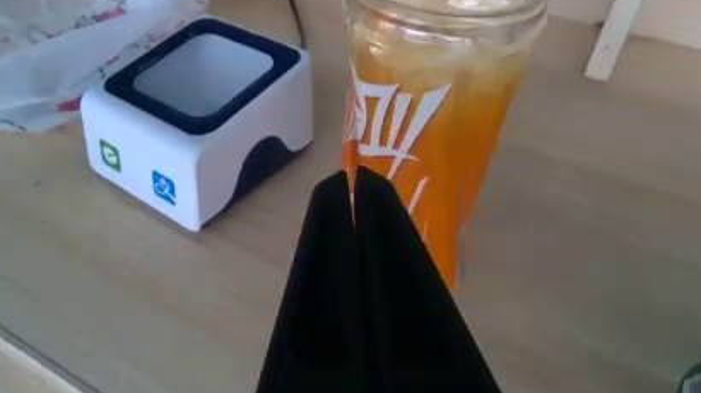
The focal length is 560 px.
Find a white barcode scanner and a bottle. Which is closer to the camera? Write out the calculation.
White barcode scanner: at (199, 118), depth ≈ 28.9 cm
Bottle: at (423, 96), depth ≈ 18.2 cm
Comparison: 18.2 < 28.9
Closer: bottle
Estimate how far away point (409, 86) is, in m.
0.180
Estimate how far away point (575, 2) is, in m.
0.529
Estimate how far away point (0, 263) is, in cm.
30.1
